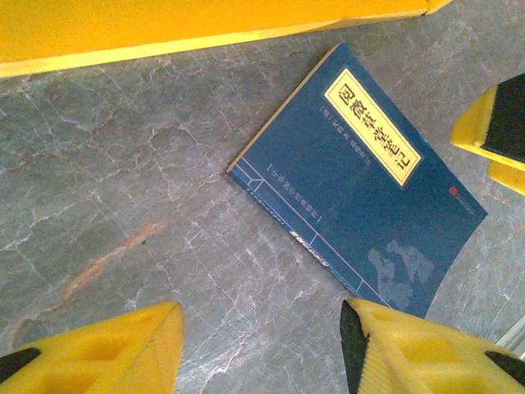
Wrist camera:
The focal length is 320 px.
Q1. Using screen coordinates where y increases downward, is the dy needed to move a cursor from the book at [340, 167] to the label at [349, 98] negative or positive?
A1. negative

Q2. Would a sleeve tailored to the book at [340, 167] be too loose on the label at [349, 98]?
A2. yes

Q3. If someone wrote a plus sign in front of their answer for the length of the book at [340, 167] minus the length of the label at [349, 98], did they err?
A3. no

